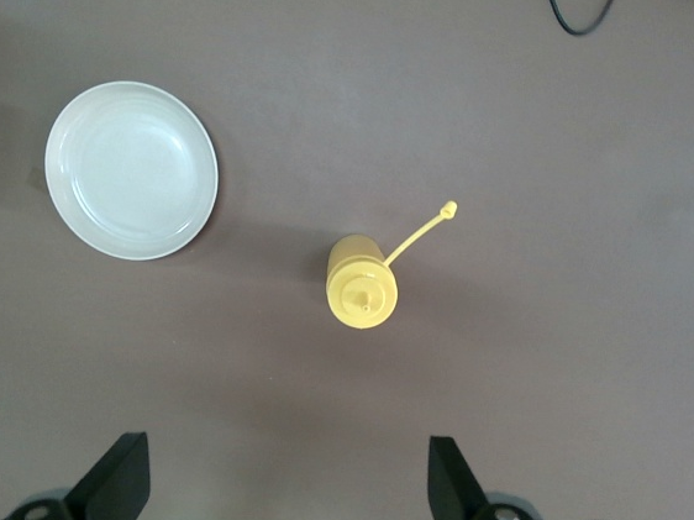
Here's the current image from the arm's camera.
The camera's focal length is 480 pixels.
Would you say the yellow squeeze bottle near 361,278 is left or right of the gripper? right
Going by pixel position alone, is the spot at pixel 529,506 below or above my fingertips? below
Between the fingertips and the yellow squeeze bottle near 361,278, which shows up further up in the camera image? the yellow squeeze bottle near 361,278
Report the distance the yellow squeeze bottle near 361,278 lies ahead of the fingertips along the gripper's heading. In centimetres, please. about 25.2 cm
